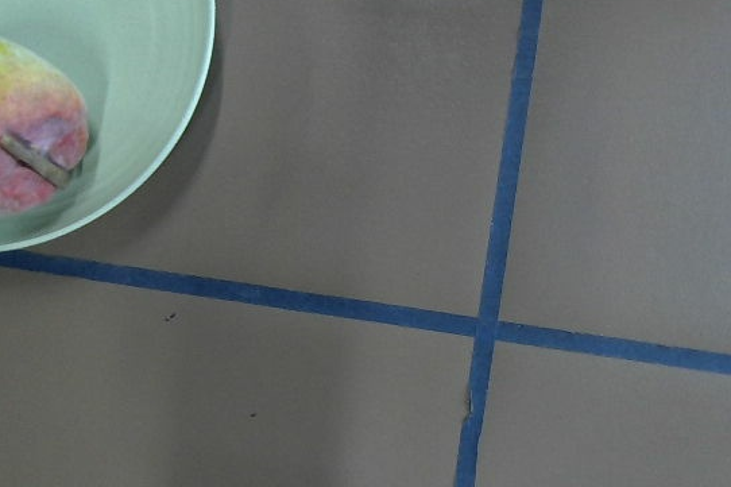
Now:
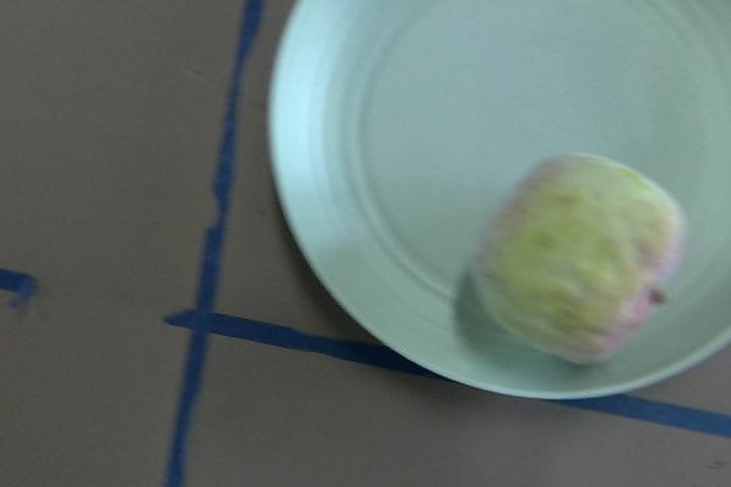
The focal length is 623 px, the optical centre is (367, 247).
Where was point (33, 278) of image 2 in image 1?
out of view
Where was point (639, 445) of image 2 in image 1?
[107, 304]
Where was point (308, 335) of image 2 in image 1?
out of view
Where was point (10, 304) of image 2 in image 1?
out of view
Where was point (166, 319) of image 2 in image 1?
out of view
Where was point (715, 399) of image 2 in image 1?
[169, 260]
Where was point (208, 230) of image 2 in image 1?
out of view
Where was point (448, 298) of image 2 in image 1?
out of view
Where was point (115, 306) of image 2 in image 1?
out of view
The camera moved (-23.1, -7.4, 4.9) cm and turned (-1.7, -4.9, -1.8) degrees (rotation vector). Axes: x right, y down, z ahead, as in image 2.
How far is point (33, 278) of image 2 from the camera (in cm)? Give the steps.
Same point in image 1: out of view, so can't triangulate
Depth ≈ 31.8 cm
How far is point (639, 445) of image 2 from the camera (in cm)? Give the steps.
Same point in image 1: (107, 304)
Lens distortion: small
Without the rotation = (107, 304) rotated by (1.7, 4.9, 1.8) degrees = (167, 277)
Parallax in x = 167 - 639 = -472 px
Pixels from centre = 167 - 367 = -200 px
Depth = (focal length · move right - pixels from centre · move ahead) / parallax = (623 · (-23.1) - (-200) · 4.9) / (-472) = (-14391.3 - (-980)) / (-472) = -13411.3 / (-472) = 28.4 cm
